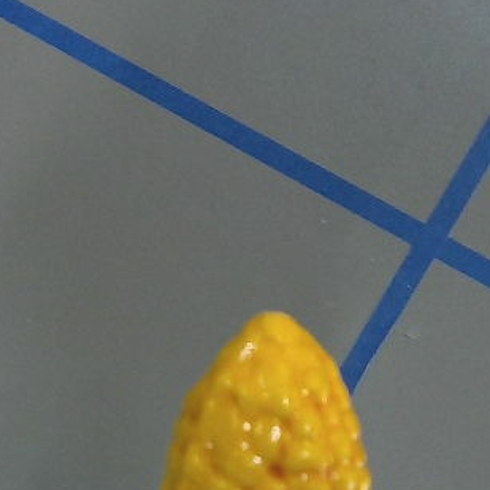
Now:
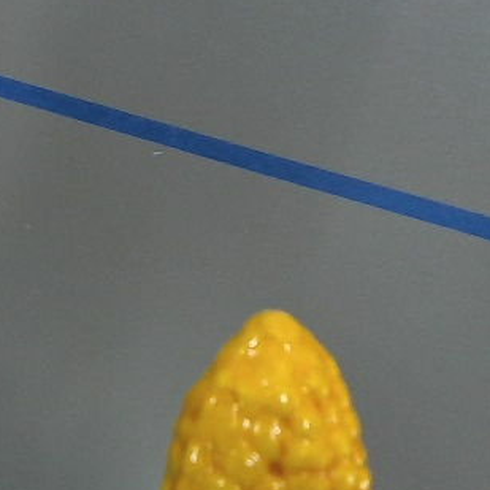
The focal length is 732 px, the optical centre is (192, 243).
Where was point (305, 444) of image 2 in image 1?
moved
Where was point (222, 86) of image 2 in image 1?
out of view
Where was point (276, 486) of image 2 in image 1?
moved
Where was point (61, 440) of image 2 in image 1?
out of view
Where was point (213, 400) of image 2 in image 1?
moved
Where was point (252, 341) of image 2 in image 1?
moved
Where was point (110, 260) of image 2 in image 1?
out of view
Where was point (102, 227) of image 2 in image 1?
out of view
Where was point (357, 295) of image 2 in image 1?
[51, 155]
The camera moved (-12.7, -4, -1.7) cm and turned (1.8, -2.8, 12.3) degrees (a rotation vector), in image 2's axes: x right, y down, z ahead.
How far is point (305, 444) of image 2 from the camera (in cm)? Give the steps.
In image 1: it moved, so can't triangulate
Depth by eye ~ 15.0 cm
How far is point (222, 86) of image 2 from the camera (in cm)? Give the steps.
In image 1: out of view, so can't triangulate
Depth by eye ~ 33.9 cm
